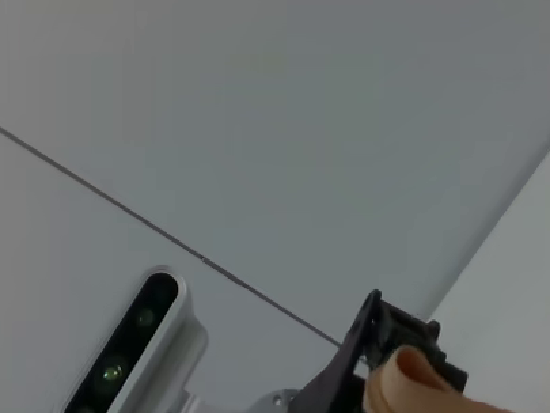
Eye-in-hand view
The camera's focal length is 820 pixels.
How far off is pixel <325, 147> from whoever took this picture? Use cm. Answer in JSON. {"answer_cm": 74.4}
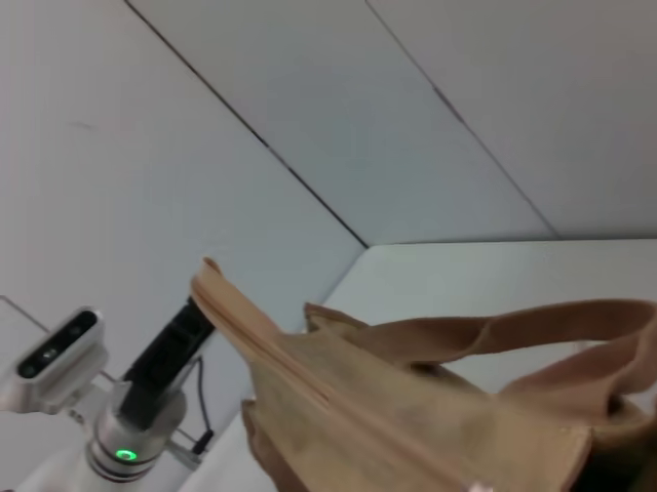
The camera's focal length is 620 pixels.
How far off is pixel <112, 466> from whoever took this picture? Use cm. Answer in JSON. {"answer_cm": 45.1}
